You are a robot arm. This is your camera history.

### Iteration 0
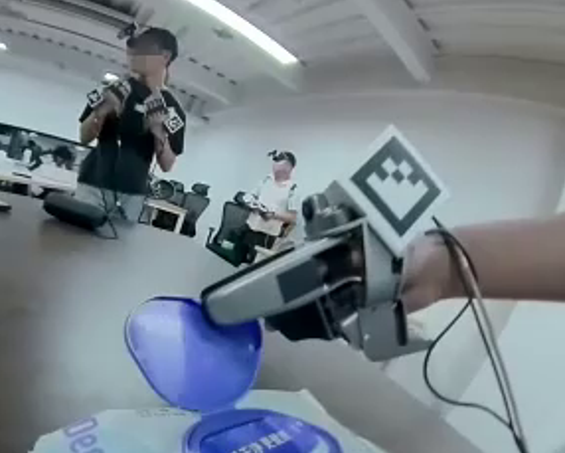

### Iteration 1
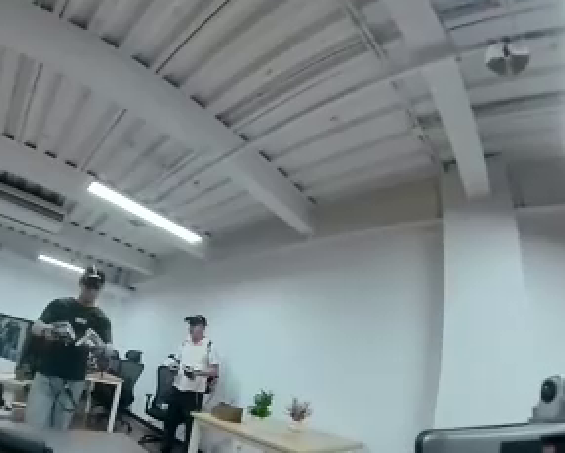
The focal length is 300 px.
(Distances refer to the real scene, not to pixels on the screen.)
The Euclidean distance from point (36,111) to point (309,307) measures 324 centimeters.
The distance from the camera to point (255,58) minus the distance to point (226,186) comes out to -126 centimeters.
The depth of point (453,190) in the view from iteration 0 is 240 centimeters.
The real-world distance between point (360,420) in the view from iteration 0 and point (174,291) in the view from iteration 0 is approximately 32 centimeters.
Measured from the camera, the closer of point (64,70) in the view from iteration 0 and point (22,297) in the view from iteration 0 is point (22,297) in the view from iteration 0.
